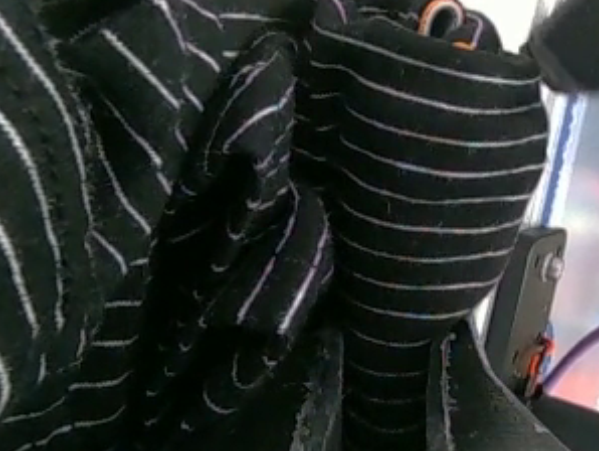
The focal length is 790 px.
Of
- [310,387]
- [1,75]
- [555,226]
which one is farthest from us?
[555,226]

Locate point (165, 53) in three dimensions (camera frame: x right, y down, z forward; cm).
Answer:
(-1.4, -1.9, 8.7)

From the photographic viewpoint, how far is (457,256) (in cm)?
11.5

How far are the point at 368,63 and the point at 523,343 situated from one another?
0.757ft

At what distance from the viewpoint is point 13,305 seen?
0.243 feet

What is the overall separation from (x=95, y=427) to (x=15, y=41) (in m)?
0.050

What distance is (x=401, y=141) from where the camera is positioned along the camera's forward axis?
11.0 centimetres

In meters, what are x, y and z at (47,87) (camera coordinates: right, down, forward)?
(-0.022, -0.012, 0.074)

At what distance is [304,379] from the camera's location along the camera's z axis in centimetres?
10.6

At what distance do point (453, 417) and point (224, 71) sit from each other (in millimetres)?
53

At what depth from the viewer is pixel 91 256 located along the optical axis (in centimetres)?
8.2

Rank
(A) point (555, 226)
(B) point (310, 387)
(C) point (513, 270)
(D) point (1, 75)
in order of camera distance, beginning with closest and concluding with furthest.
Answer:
(D) point (1, 75) → (B) point (310, 387) → (C) point (513, 270) → (A) point (555, 226)

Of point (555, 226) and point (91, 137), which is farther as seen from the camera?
point (555, 226)

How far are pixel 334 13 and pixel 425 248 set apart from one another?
0.037 metres

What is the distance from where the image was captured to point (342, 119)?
0.373 feet

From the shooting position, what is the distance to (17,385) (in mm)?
78

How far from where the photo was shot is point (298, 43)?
118 mm

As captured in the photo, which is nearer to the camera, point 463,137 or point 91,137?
point 91,137

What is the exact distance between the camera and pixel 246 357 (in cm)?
10.9

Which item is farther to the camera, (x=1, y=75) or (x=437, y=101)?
(x=437, y=101)

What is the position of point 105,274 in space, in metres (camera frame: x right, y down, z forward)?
(-0.020, 0.005, 0.087)
